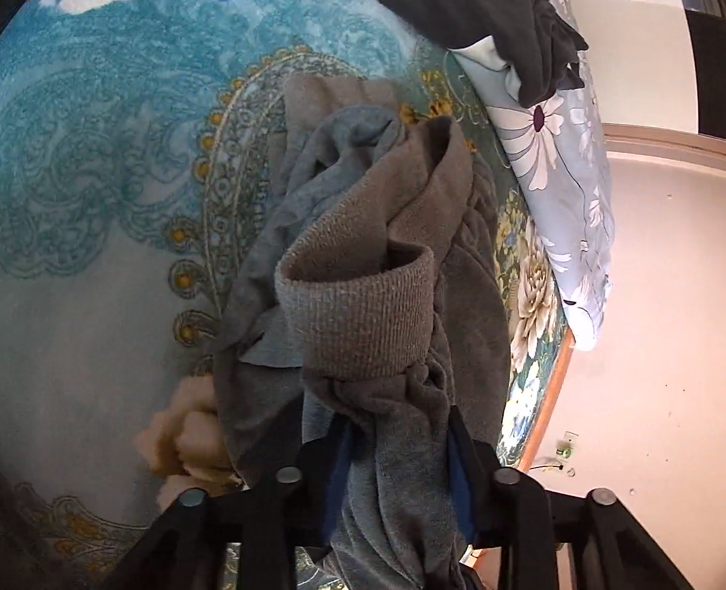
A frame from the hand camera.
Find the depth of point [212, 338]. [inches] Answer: 7.1
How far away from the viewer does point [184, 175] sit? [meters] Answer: 0.156
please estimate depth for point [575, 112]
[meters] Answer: 0.439
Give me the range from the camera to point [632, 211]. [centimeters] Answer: 196.1
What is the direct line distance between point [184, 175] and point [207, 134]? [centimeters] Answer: 2.8
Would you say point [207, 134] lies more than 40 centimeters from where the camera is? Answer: no
